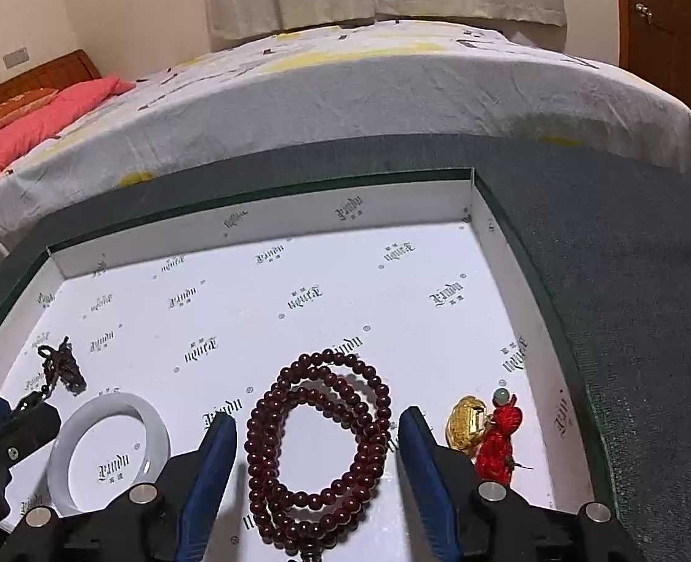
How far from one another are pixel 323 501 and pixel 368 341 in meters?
0.076

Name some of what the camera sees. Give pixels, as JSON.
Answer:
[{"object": "bead string", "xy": [319, 443]}]

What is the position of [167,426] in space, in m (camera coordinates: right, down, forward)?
(-0.078, 0.063, 0.144)

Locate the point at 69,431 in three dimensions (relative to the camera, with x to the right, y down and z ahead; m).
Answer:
(-0.134, 0.069, 0.136)

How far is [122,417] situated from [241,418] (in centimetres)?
6.5

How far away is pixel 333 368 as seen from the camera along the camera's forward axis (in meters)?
0.157

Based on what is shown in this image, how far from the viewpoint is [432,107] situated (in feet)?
1.299

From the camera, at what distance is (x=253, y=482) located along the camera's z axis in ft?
0.374

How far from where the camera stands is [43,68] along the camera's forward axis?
1.267 m

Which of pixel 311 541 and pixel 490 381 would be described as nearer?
pixel 311 541

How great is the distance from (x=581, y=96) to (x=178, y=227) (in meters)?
0.455

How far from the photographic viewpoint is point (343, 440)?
0.131 metres

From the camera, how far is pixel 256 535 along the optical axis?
10.6cm

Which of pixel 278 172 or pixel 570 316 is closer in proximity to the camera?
pixel 570 316

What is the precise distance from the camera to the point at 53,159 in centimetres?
49.8

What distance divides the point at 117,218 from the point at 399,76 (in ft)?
1.174

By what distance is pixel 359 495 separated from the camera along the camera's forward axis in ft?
0.350

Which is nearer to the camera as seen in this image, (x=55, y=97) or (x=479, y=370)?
(x=479, y=370)
